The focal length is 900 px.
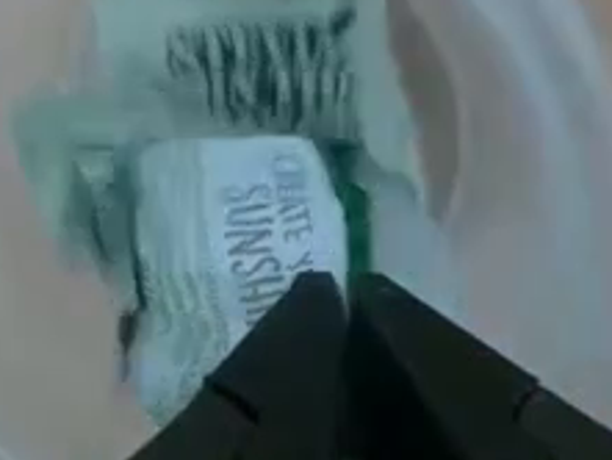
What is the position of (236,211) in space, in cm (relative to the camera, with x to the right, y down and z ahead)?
(-0.9, -0.2, 11.6)

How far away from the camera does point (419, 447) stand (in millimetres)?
78

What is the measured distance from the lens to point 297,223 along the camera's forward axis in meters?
0.116

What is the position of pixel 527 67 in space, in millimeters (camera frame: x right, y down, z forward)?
(33, -24, 133)

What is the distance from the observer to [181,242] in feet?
0.384

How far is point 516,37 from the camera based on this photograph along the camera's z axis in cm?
13.2

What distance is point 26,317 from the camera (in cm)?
17.6

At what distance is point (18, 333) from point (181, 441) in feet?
0.400

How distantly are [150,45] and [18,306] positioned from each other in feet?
0.244

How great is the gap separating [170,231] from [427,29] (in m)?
0.052

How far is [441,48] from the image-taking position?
0.139 metres

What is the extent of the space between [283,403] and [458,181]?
81mm

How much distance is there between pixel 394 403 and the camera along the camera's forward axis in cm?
8.5

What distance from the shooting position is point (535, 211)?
5.61 inches

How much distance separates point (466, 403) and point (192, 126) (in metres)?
0.065

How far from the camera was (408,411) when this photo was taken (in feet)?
0.264

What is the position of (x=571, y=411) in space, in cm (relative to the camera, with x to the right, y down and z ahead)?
(2.1, 1.4, 7.4)

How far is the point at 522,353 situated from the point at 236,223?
0.196ft
